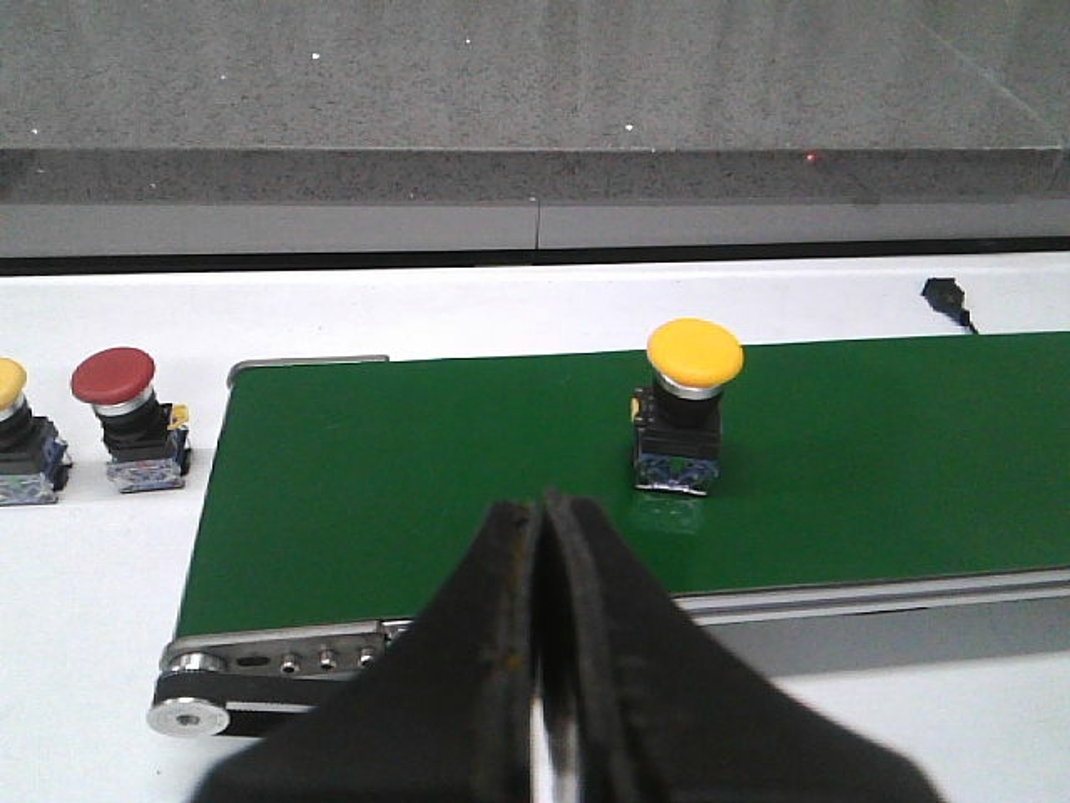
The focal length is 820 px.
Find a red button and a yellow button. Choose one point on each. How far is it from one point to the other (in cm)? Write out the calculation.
Red button: at (112, 375), depth ≈ 40.1 cm
Yellow button: at (692, 352), depth ≈ 34.1 cm
Gap across the image ≈ 27.1 cm
Depth gap = 40.1 - 34.1 = 6.0 cm
Distance = sqrt(gap across the image^2 + depth gap^2) = sqrt(27.1^2 + 6.0^2) = 27.8 cm
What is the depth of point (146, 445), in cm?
42.2
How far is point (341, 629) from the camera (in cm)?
30.9
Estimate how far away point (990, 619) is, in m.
0.404
